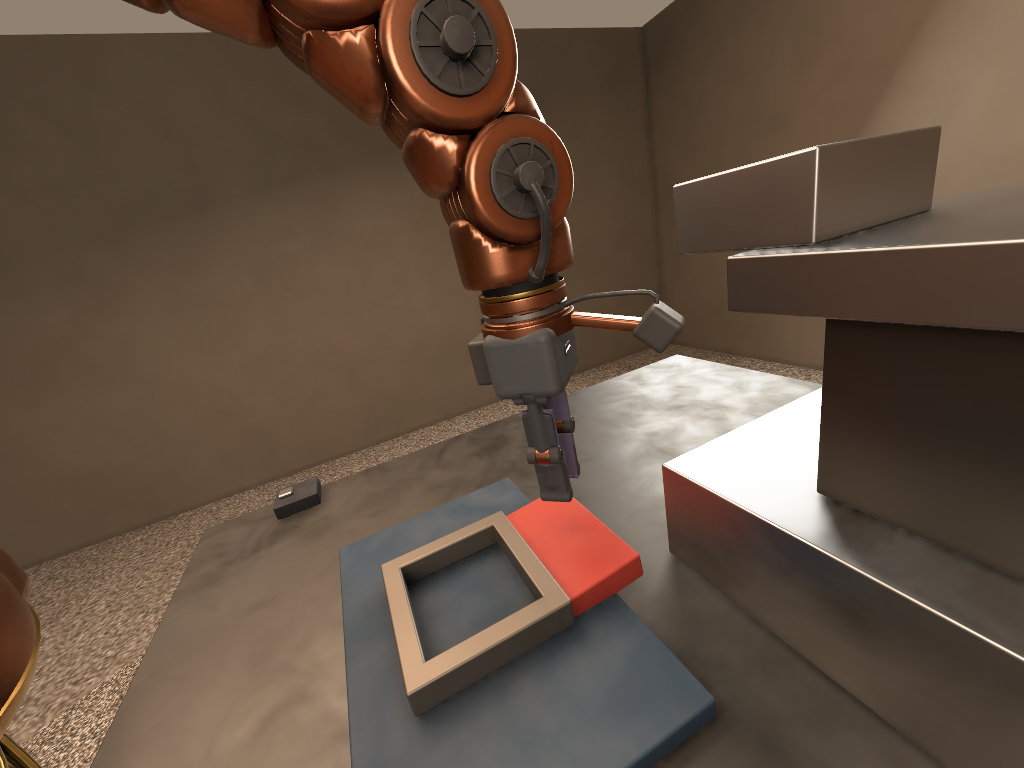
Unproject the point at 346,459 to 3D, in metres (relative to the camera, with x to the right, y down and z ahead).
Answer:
(-1.106, 0.505, 2.723)

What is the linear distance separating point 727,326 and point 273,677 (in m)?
3.38

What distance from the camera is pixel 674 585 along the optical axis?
1.068 feet

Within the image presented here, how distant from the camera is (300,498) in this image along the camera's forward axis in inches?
21.38

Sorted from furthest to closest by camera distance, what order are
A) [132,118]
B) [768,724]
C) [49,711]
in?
[132,118] > [49,711] > [768,724]

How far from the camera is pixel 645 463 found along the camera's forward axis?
49.3 cm

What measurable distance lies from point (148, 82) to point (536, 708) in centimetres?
301.0

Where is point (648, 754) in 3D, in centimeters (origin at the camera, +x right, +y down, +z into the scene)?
(7.2, 19.7, 21.6)

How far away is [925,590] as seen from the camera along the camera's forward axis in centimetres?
19.1

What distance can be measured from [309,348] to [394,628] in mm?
2571

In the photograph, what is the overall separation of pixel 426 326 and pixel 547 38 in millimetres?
2080

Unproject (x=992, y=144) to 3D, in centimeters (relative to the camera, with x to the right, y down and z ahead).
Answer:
(197.9, -98.7, 167.8)

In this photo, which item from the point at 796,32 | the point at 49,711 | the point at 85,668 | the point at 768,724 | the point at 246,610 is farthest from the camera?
the point at 796,32

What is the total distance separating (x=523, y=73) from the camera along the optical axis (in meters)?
2.70

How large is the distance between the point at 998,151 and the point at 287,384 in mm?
3630

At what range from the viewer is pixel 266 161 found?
2250 mm

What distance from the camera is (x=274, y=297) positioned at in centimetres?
240.7

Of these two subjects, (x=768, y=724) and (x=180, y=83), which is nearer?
(x=768, y=724)

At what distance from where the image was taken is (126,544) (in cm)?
224.5

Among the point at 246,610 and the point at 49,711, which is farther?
the point at 49,711

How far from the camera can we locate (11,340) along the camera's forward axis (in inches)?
78.61

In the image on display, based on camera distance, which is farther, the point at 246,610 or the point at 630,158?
the point at 630,158

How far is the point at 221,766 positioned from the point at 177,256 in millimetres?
2669
